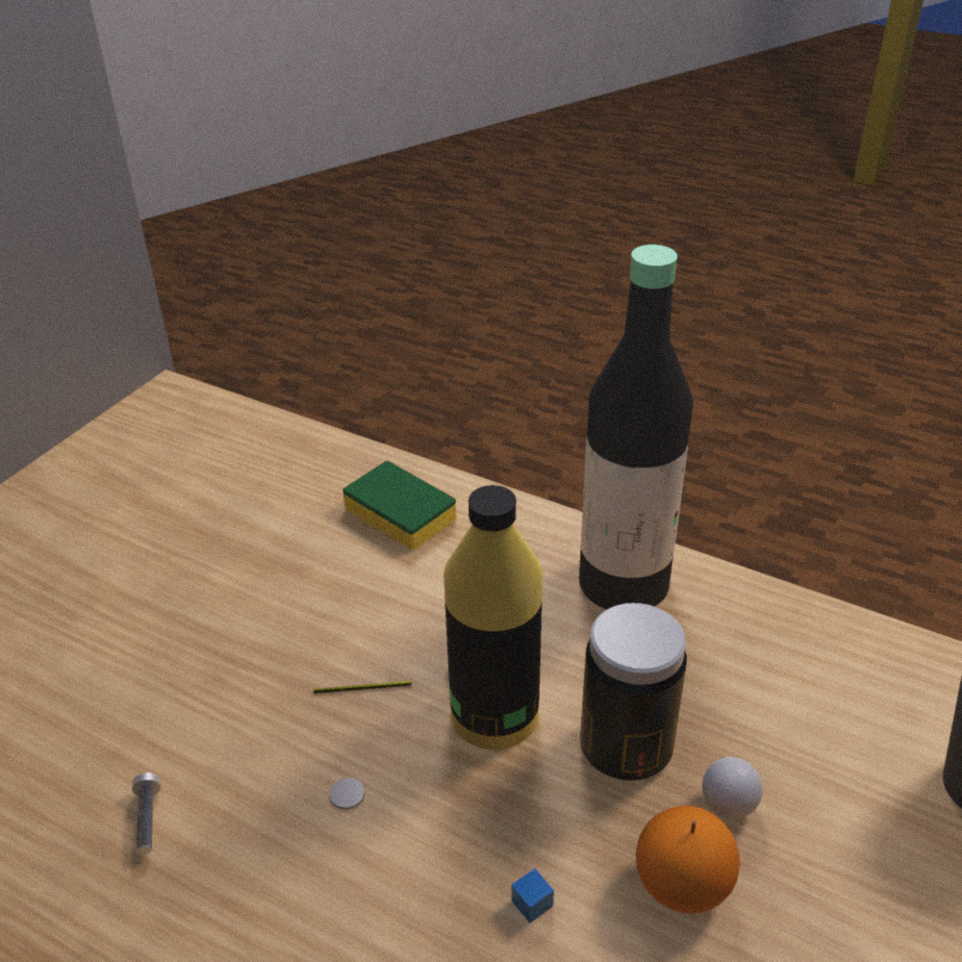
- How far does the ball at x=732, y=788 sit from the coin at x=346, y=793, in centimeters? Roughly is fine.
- Approx. 26 cm
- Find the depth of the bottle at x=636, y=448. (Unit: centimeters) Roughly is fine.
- Approx. 77 cm
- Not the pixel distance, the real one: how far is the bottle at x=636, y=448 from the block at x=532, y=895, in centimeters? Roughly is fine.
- Approx. 31 cm
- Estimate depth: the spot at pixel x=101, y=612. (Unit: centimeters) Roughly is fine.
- Approx. 89 cm
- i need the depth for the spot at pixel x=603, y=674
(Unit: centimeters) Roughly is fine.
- Approx. 70 cm
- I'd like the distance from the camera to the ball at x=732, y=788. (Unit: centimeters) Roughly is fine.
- Approx. 70 cm
